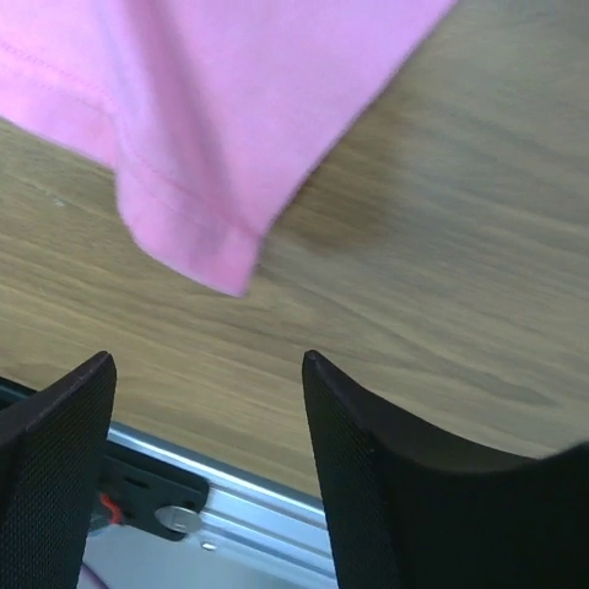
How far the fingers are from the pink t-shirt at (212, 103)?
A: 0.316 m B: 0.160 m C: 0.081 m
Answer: C
